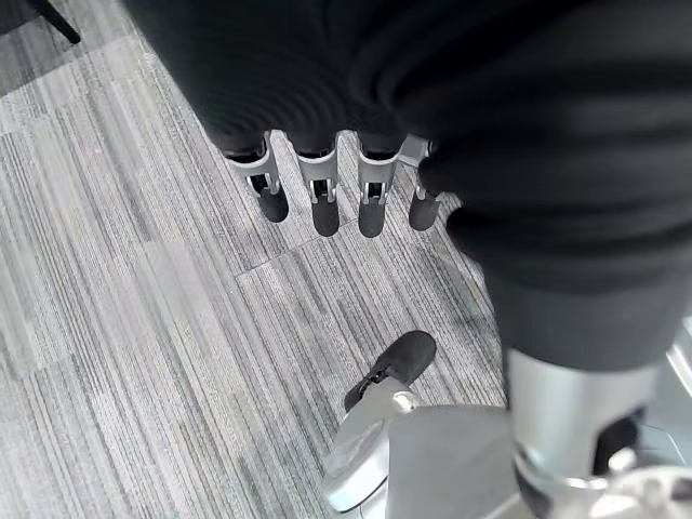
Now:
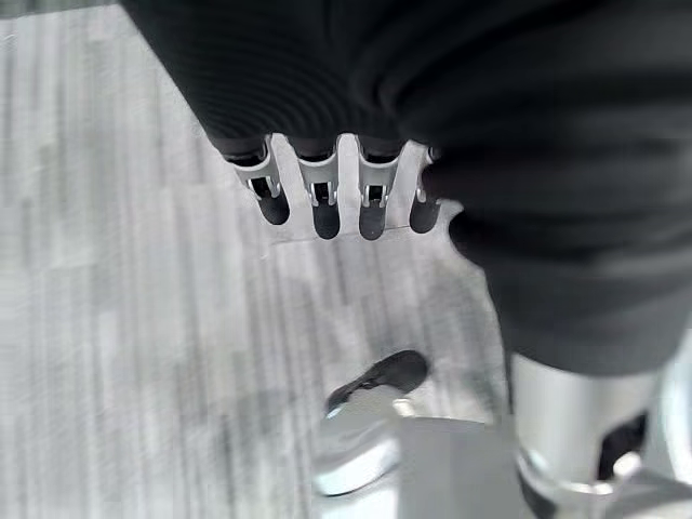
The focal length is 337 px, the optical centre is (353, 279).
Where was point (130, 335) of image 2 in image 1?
[129, 411]
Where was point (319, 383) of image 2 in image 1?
[321, 398]
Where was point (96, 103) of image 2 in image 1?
[27, 199]
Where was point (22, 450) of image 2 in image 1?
out of view
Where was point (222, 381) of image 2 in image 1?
[229, 426]
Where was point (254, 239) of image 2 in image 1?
[216, 280]
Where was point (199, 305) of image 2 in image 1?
[184, 361]
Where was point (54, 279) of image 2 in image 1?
[42, 380]
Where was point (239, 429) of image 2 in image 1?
[260, 467]
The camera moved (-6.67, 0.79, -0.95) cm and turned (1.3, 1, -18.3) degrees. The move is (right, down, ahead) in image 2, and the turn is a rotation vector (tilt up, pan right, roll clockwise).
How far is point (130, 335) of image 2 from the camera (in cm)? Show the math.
In image 1: (129, 411)
Lens distortion: small
Corrected for the turn = (129, 411) rotated by (-1.3, -1, 18.3) degrees = (87, 342)
Parallax in x = 87 - 130 = -43 px
Pixels from centre = 87 - 353 = -266 px
Depth = (focal length · move right - pixels from centre · move ahead) / parallax = (337 · (-6.67) - (-266) · (-0.95)) / (-43) = (-2247.79 - 252.7) / (-43) = -2500.49 / (-43) = 58.2 cm
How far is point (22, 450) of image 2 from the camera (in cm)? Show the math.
In image 1: out of view, so can't triangulate
Estimated depth ≈ 54.1 cm
